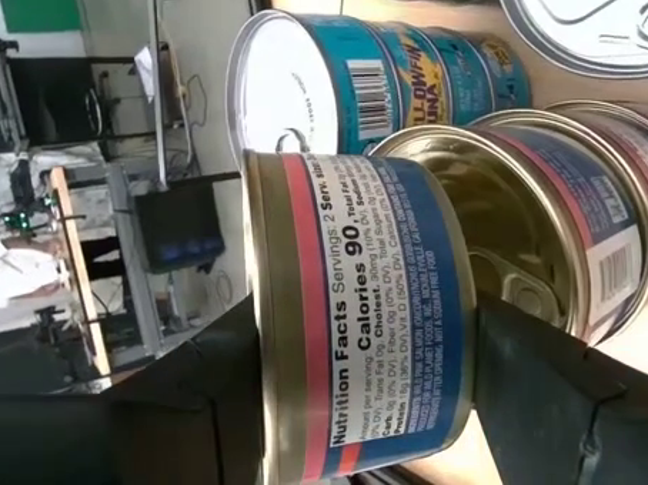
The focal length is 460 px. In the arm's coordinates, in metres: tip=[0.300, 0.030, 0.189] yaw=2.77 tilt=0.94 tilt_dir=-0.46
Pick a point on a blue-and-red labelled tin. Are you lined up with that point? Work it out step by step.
Blue-and-red labelled tin: pixel (358, 314)
Where the gripper would land if it went straight down: (641, 217)
Error right in the image: about 0.018 m, ignoring height (the point only appears left of the landing spot because of the viewpoint)
Error up in the image: about 0.012 m, ignoring height (the point only appears below the landing spot because of the viewpoint)
Image right, in the arm's axes = (cos(yaw), sin(yaw)) = (cos(2.77), sin(2.77)) = (-0.932, 0.363)
Image up, in the arm's axes = (-sin(yaw), cos(yaw)) = (-0.363, -0.932)
Move = error right * image right + error up * image up = 0.018 * (-0.932, 0.363) + 0.012 * (-0.363, -0.932) = (-0.021, -0.005) m
New position = tip + move = (0.300, 0.030) + (-0.021, -0.005) = (0.279, 0.025) m
Distance to move = sqrt((-0.021)^2 + (-0.005)^2) = 0.022 m
Lined up (within 0.02 m)? 0.022 >= 0.02, so no
